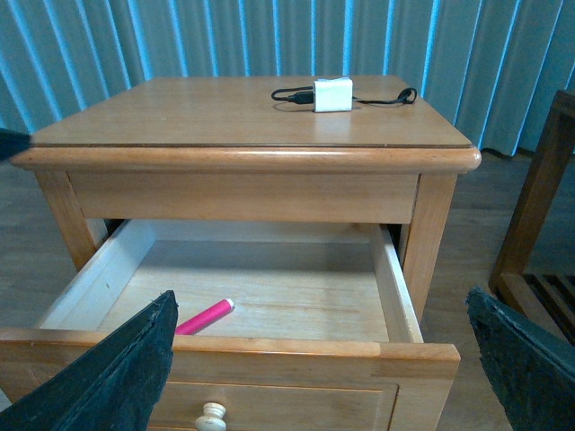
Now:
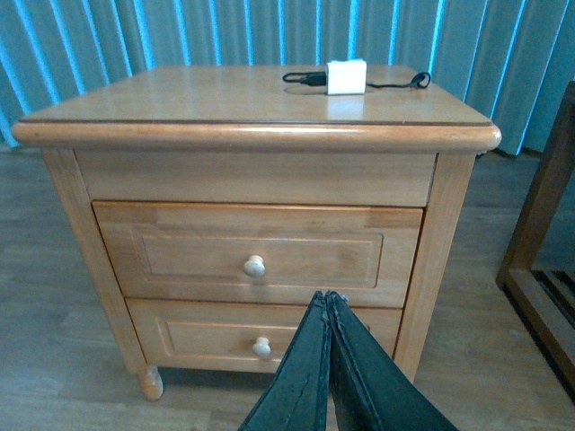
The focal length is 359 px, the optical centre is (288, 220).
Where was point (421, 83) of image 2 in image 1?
[408, 98]
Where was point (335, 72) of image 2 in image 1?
[322, 90]
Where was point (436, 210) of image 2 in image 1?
[420, 227]
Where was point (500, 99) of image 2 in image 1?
[496, 100]
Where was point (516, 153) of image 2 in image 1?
[511, 154]
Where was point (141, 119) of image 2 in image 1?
[131, 143]
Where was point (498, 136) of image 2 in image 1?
[478, 157]
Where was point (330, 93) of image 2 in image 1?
[317, 111]
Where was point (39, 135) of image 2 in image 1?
[32, 158]
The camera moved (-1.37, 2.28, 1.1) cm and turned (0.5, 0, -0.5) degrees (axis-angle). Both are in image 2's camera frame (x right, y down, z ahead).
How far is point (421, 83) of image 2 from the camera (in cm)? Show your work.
In image 1: (408, 98)
Lens distortion: small
With the camera's turn undone = (408, 98) rotated by (-0.5, 0, 0.5) degrees = (409, 103)
Parallax in y = 103 - 83 = 20 px
Pixels from centre = 103 - 220 = -117 px
Depth = (focal length × move down - pixels from centre × move ahead) / parallax = (359 × 2.28 - (-117) × 1.1) / 20 = (818.52 - (-128.7)) / 20 = 947.22 / 20 = 47.4 cm
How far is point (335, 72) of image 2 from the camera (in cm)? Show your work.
In image 1: (322, 90)
Lens distortion: small
With the camera's turn undone = (322, 90) rotated by (-0.5, 0, 0.5) degrees = (323, 94)
Parallax in y = 94 - 72 = 22 px
Pixels from centre = 94 - 220 = -126 px
Depth = (focal length × move down - pixels from centre × move ahead) / parallax = (359 × 2.28 - (-126) × 1.1) / 22 = (818.52 - (-138.6)) / 22 = 957.12 / 22 = 43.5 cm
